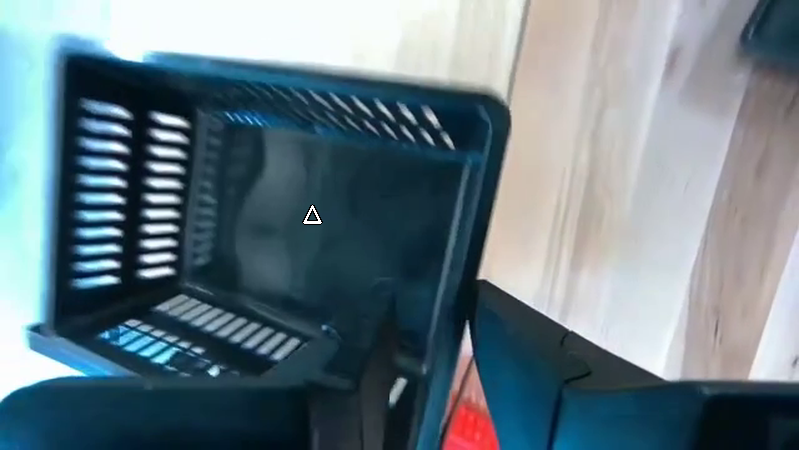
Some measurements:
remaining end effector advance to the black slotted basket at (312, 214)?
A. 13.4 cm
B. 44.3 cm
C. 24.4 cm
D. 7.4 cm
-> D
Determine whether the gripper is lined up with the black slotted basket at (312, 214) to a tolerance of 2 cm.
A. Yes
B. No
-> B
